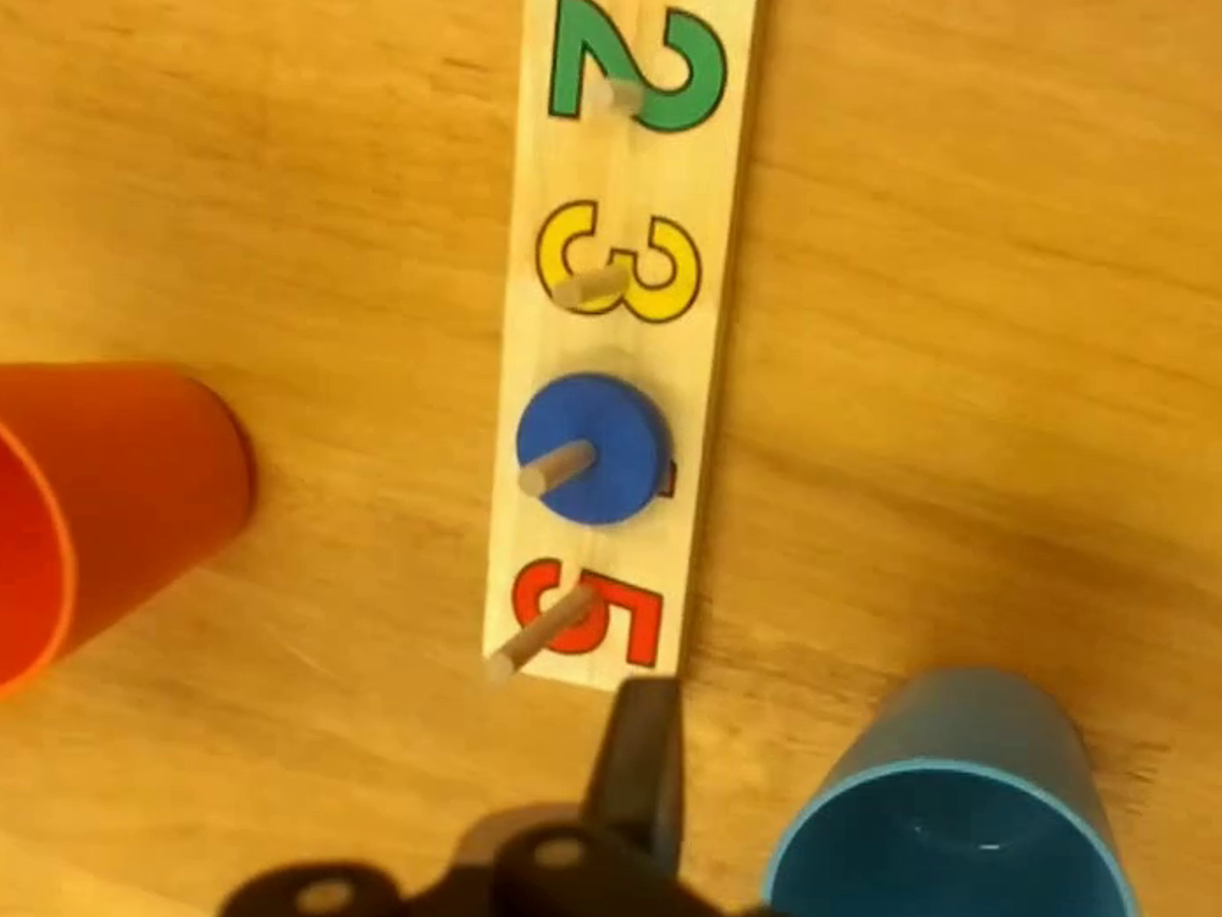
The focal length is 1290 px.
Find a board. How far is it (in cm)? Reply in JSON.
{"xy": [634, 6], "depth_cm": 29.8}
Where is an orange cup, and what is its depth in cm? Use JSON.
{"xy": [2, 492], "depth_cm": 34.7}
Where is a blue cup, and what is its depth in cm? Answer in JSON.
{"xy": [947, 870], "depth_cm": 33.7}
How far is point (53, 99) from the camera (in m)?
0.34
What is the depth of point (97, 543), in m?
0.29
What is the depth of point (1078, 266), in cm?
30.1
